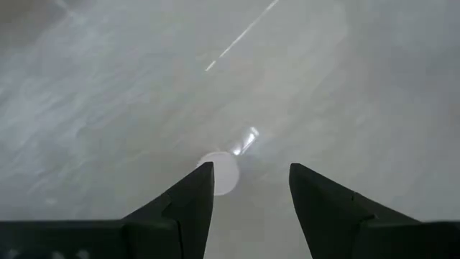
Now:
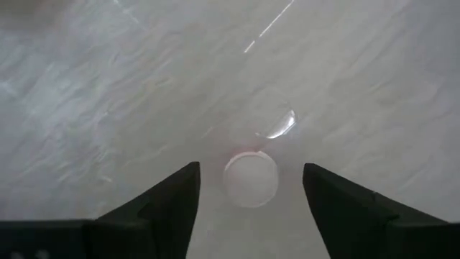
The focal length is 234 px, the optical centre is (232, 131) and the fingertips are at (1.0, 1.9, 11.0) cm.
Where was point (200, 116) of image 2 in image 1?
[170, 127]
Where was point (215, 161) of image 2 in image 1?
[185, 166]
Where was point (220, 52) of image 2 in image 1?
[185, 72]
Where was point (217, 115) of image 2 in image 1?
[185, 127]
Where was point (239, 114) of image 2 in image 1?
[205, 126]
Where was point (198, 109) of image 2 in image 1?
[169, 122]
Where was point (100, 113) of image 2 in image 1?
[78, 124]
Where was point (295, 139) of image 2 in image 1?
[255, 147]
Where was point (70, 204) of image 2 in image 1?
[46, 208]
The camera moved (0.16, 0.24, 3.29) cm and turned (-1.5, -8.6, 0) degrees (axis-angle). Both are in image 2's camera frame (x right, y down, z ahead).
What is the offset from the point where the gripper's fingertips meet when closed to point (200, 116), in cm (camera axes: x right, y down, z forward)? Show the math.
Same point in image 1: (170, 127)
Lens distortion: small
Corrected for the turn = (170, 127) rotated by (1.5, 8.6, 0) degrees = (206, 121)
Shift in x = 206 - 200 = 6 px, too small to triangulate
Depth: about 16.9 cm
Right of the camera = (x - centre x) * depth / focal length = (200 - 232) * 16.9 / 234 = -2.3 cm
Down from the camera = (y - centre y) * depth / focal length = (116 - 131) * 16.9 / 234 = -1.1 cm
From the fingertips = (right, down, depth) - fingertips = (-2.3, -1.1, 16.9) - (1.0, 1.9, 11.0) = (-3.3, -3.0, 5.9) cm
Between the fingers? no
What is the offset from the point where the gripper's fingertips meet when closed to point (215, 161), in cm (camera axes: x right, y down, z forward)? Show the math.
Same point in image 1: (185, 166)
Lens distortion: small
Corrected for the turn = (185, 166) rotated by (1.5, 8.6, 0) degrees = (221, 159)
Shift in x = 221 - 215 = 6 px, too small to triangulate
Depth: about 17.0 cm
Right of the camera = (x - centre x) * depth / focal length = (215 - 232) * 17.0 / 234 = -1.2 cm
Down from the camera = (y - centre y) * depth / focal length = (161 - 131) * 17.0 / 234 = 2.2 cm
From the fingertips = (right, down, depth) - fingertips = (-1.2, 2.2, 17.0) - (1.0, 1.9, 11.0) = (-2.2, 0.3, 6.0) cm
Between the fingers? no
